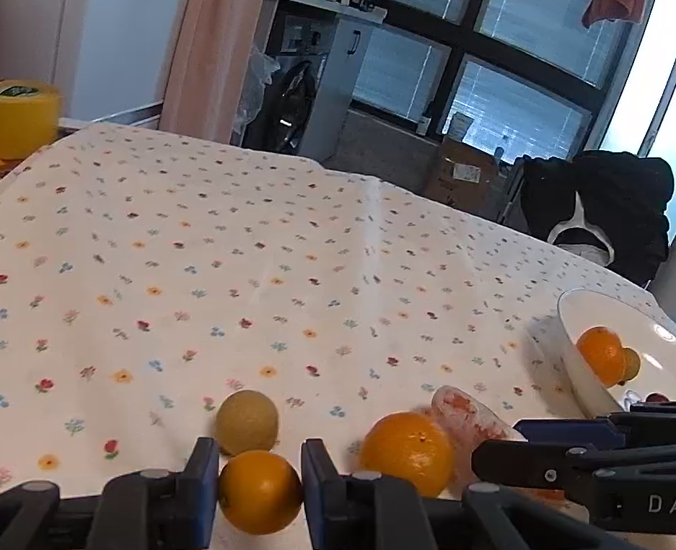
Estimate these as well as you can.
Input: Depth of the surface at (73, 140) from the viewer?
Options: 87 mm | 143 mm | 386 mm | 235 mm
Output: 386 mm
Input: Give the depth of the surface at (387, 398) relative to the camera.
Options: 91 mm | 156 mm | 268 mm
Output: 268 mm
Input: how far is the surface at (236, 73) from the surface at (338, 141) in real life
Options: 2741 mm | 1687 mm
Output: 1687 mm
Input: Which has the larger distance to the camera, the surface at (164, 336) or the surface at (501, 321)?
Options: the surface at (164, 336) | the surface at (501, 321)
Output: the surface at (501, 321)
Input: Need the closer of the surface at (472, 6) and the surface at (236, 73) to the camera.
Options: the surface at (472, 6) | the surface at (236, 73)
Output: the surface at (236, 73)
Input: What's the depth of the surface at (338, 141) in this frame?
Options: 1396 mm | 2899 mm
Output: 2899 mm
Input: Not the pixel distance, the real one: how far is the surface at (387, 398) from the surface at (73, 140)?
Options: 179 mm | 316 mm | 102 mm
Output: 316 mm
